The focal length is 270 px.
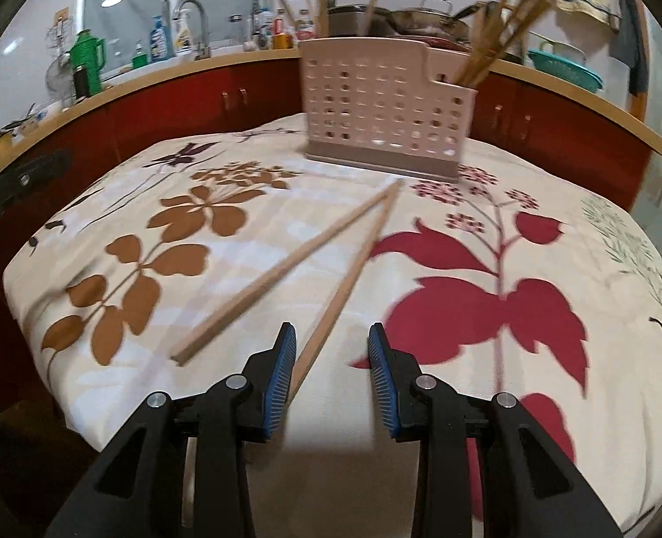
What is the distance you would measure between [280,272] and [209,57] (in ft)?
4.198

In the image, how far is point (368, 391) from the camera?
11.1 centimetres

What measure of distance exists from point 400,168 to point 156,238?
0.824ft

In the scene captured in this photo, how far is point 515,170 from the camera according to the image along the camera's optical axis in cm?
31.3

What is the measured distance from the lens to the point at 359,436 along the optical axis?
0.095 meters

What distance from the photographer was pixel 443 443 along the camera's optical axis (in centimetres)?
5.3

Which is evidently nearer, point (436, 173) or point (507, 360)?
point (507, 360)

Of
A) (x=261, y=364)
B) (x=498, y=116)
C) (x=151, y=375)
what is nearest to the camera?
(x=261, y=364)

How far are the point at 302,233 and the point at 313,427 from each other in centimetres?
13.5

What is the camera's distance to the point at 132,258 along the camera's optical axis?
181 millimetres

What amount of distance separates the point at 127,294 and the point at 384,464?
0.189 metres

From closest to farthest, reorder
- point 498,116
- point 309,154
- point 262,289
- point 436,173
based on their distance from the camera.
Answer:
point 262,289, point 436,173, point 309,154, point 498,116

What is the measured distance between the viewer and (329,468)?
8.5cm

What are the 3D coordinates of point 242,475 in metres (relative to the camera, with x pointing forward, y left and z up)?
(0.048, 0.021, -0.049)

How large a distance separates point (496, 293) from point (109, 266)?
0.296 meters

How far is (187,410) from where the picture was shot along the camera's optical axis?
6.9cm

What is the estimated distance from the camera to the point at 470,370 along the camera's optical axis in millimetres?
114

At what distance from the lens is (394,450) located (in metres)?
0.090

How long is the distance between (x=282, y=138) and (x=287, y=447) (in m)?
0.402

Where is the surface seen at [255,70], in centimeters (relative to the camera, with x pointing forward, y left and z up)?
(68.7, 25.2, 65.1)

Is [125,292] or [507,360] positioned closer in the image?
[507,360]

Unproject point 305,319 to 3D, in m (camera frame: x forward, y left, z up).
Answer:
(0.139, 0.013, -0.027)

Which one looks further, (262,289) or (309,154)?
(309,154)
